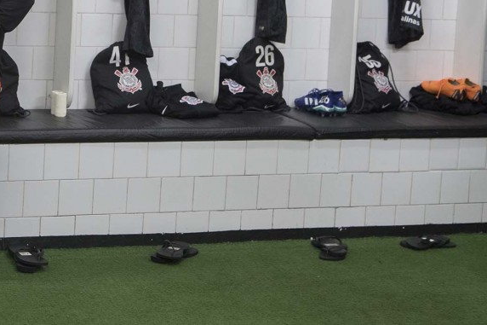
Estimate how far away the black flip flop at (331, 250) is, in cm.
460.2
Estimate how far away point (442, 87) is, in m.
5.426
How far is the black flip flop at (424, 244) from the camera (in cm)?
481.2
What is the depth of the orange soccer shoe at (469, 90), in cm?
537.5
